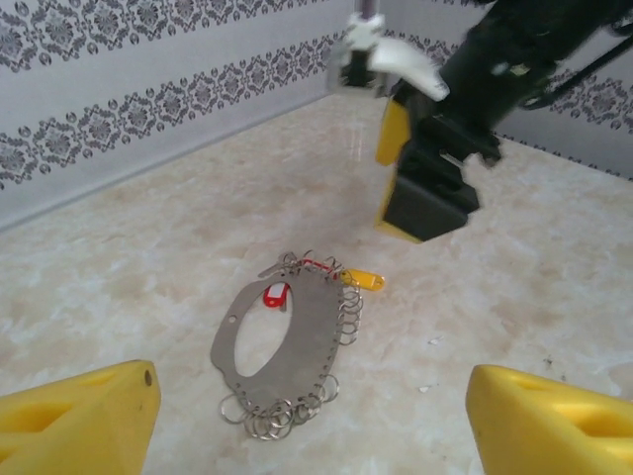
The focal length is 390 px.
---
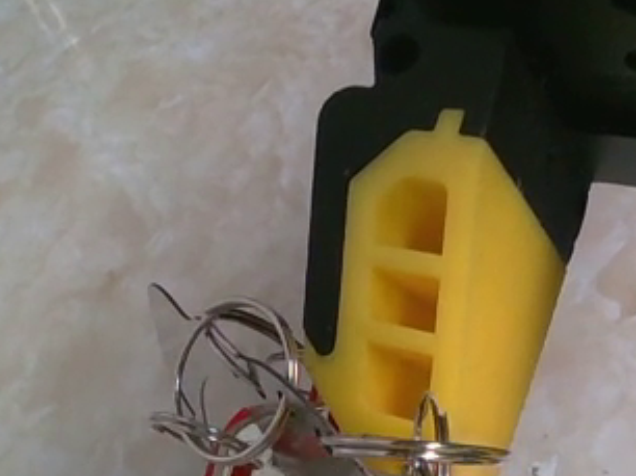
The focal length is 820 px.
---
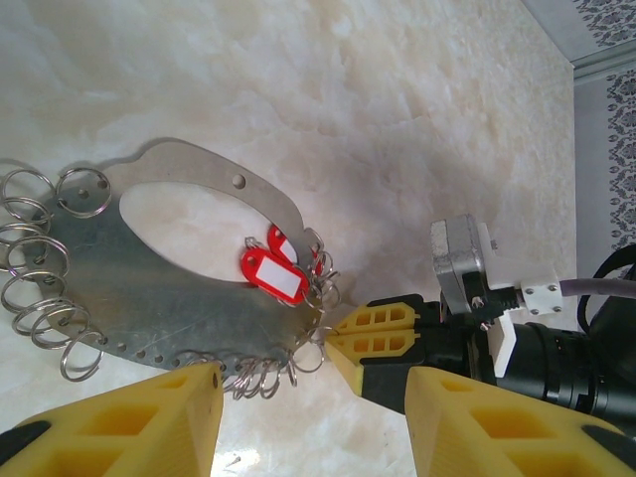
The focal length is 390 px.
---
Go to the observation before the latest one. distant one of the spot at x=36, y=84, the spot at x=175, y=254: The spot at x=36, y=84
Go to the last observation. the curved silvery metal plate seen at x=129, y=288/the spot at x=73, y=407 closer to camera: The spot at x=73, y=407
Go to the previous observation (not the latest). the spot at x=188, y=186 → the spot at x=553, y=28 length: 41.9 cm
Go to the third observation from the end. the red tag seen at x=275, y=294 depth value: 41.7 cm
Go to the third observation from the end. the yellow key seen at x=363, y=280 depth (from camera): 42.8 cm
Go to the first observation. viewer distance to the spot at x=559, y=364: 35.0 cm
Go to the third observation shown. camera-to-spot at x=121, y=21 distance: 19.7 cm
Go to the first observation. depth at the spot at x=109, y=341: 37.9 cm
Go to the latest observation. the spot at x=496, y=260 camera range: 18.5 cm
